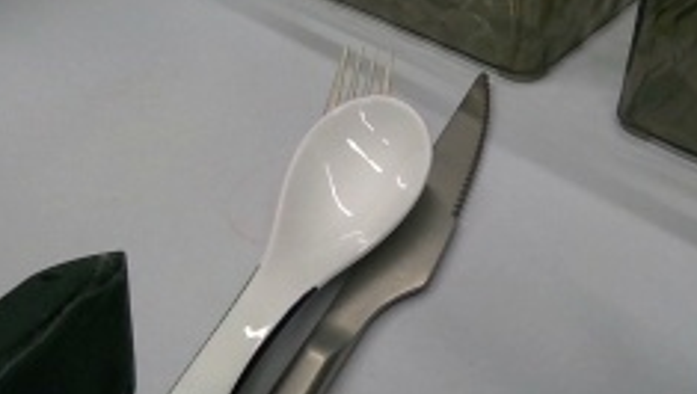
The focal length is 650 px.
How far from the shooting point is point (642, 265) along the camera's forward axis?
6.78 inches

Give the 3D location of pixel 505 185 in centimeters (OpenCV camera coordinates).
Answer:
(4.9, -0.4, 20.1)

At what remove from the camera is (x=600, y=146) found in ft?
0.68

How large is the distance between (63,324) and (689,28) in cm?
17.5

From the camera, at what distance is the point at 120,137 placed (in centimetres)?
24.6

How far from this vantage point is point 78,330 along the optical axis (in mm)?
71

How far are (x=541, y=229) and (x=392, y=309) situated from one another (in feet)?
0.17

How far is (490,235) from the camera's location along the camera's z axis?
0.19 metres

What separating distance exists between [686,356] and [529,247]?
49mm

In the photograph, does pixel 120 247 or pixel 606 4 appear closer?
pixel 120 247

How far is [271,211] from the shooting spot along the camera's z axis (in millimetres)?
207

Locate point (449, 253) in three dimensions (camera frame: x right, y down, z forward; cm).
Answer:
(2.9, 1.6, 18.5)

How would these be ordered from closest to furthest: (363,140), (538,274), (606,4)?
(538,274) → (363,140) → (606,4)

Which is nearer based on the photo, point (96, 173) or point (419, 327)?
point (419, 327)

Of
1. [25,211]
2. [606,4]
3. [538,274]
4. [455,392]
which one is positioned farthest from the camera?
[606,4]

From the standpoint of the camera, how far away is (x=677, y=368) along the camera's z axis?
5.90 inches

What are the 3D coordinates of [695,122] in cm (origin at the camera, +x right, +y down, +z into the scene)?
(10.4, -2.2, 19.1)

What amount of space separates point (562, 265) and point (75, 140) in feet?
0.60

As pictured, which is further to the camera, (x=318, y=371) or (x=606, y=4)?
(x=606, y=4)

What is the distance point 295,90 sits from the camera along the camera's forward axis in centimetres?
25.2

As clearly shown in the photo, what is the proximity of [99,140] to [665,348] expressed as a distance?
203 mm

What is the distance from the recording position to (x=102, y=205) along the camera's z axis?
0.719 feet

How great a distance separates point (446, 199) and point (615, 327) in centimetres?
6.2
